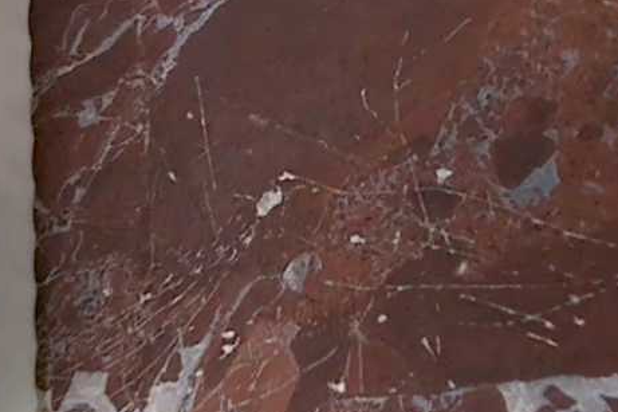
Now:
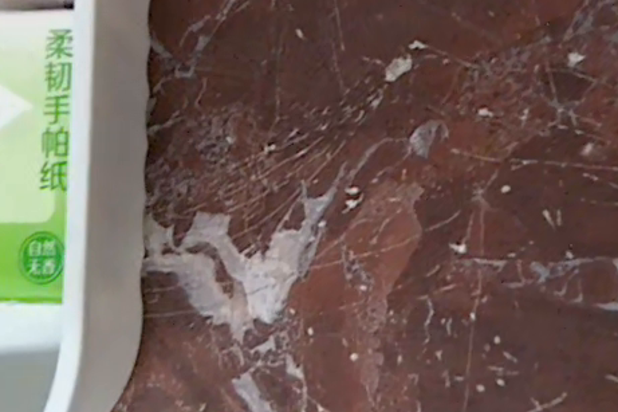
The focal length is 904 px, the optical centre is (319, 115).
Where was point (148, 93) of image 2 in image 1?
[31, 253]
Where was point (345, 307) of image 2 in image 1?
out of view
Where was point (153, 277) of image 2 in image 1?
out of view
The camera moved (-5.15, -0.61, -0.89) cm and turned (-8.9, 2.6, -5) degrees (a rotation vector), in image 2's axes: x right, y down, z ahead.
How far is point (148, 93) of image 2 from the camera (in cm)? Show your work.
Same point in image 1: (31, 253)
Lens distortion: small, but non-square pixels can throw off triangulation
Depth by eye ≈ 28.7 cm
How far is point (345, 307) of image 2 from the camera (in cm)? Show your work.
Same point in image 1: out of view, so can't triangulate
Depth by eye ≈ 27.0 cm
